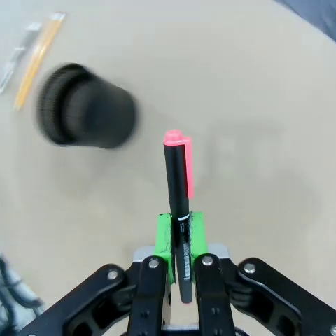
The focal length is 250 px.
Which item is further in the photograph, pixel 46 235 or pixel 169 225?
pixel 46 235

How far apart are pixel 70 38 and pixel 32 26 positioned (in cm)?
10.6

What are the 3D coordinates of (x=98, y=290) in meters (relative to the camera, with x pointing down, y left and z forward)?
(0.046, 0.027, 0.086)

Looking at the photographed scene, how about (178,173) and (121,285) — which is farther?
(178,173)

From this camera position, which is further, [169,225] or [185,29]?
[185,29]

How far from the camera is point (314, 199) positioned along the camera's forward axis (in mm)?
266

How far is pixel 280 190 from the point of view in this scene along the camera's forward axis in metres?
0.276

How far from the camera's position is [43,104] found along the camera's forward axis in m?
0.235

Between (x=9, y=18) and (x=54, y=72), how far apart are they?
1.031 feet

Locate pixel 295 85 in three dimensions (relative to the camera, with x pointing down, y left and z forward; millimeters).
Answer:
(-100, -151, 265)

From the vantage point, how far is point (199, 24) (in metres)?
0.287

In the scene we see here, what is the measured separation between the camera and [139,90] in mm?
311

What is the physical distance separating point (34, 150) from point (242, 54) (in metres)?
0.324

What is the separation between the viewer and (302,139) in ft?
0.876

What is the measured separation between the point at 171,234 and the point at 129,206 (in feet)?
0.657

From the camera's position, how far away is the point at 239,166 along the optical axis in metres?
0.286

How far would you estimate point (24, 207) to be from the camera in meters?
0.364

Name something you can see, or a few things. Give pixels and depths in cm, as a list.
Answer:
- yellow pencil (39, 59): 34.9 cm
- pen holder (86, 105): 30.2 cm
- white pen (18, 50): 36.1 cm
- dark pen (178, 182): 12.5 cm
